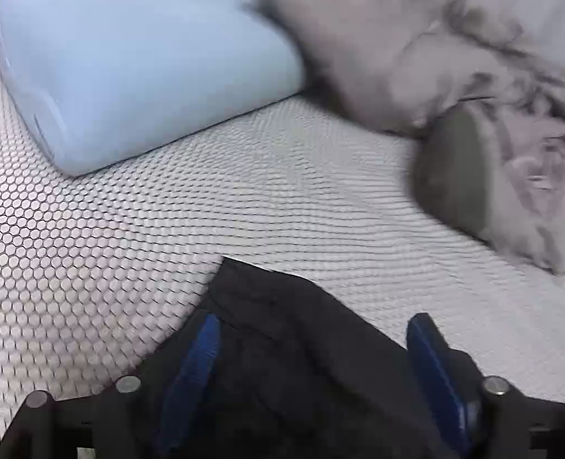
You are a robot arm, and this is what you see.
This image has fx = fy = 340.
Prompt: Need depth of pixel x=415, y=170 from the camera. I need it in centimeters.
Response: 50.7 cm

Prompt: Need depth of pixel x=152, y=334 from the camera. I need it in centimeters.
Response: 23.3 cm

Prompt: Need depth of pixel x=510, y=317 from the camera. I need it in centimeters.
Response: 34.4 cm

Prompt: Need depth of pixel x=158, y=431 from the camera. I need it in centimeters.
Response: 6.4 cm

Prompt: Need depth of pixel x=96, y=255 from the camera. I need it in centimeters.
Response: 26.2 cm

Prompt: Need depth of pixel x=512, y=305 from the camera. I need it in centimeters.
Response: 35.9 cm

